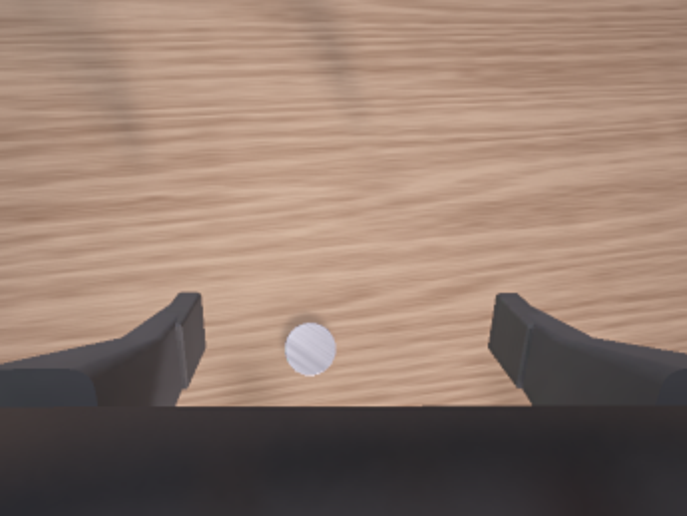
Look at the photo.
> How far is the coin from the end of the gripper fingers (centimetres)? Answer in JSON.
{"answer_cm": 4.2}
